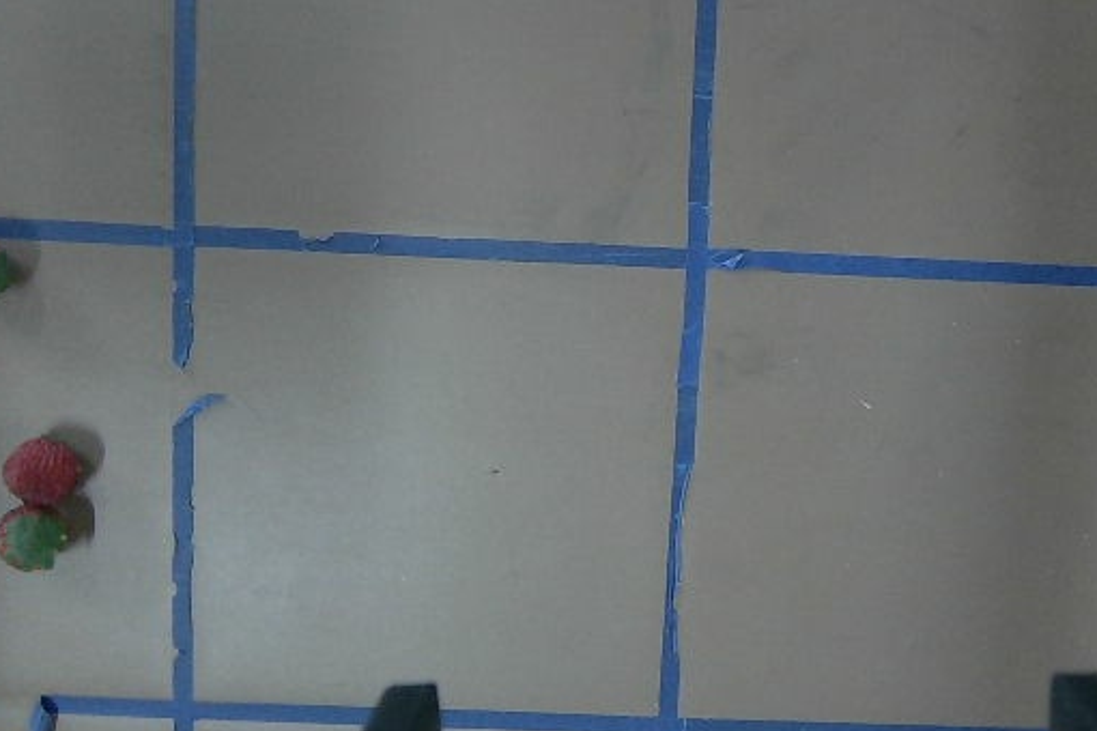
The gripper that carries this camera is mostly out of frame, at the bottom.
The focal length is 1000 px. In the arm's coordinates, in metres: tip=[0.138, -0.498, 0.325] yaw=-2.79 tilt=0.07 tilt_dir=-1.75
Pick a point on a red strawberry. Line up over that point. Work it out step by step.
Red strawberry: at (41, 469)
Going straight down, the gripper lands at: (671, 432)
Error right in the image ≈ -0.294 m
Error up in the image ≈ -0.008 m
Image right, in the arm's axes = (cos(yaw), sin(yaw)) = (cos(-2.79), sin(-2.79)) = (-0.939, -0.344)
Image up, in the arm's axes = (-sin(yaw), cos(yaw)) = (0.344, -0.939)
Move = error right · image right + error up · image up = -0.294 · (-0.939, -0.344) + (-0.008) · (0.344, -0.939) = (0.273, 0.109) m
Target = tip + move = (0.138, -0.498) + (0.273, 0.109) = (0.411, -0.389) m
Distance to move = √(0.273² + 0.109²) = 0.294 m
Lined up before moving (within 0.02 m)? 0.294 ≥ 0.02, so no
